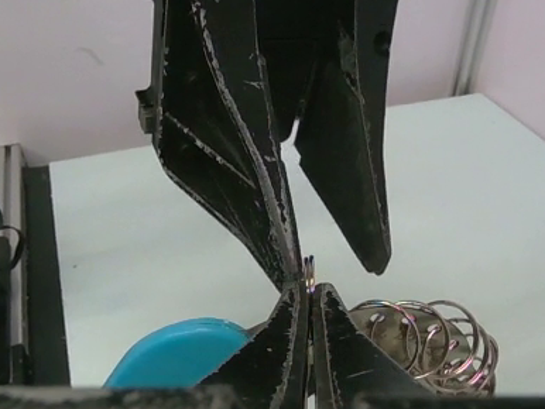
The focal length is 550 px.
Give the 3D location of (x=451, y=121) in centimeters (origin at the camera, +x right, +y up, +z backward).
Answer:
(28.3, 13.1, -86.3)

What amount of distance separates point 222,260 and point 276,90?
0.415 meters

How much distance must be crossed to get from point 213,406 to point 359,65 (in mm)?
172

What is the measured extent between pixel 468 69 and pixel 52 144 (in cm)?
68.4

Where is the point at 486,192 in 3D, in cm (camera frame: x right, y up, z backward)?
(28.3, 1.6, -71.2)

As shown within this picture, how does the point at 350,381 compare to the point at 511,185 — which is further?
the point at 511,185

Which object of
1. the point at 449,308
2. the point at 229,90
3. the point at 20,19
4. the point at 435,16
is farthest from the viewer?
the point at 435,16

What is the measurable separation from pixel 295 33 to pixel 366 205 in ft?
0.222

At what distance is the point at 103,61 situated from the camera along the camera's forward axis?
0.768 m

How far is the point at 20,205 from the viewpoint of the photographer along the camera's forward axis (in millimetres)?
686

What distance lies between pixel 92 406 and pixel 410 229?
0.644 metres

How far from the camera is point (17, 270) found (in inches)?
23.41

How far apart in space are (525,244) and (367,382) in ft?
2.038

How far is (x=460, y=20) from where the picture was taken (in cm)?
91.3

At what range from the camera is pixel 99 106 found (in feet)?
2.625

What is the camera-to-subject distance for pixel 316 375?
0.085 meters

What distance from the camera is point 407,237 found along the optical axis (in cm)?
64.2

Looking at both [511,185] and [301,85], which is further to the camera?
[511,185]

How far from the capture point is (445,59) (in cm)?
94.8

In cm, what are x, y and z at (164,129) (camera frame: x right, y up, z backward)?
(-3.9, 2.8, -20.9)

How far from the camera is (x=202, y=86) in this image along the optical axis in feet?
0.660

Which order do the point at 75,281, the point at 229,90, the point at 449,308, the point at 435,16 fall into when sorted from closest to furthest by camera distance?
the point at 229,90
the point at 449,308
the point at 75,281
the point at 435,16

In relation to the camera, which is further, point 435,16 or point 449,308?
point 435,16
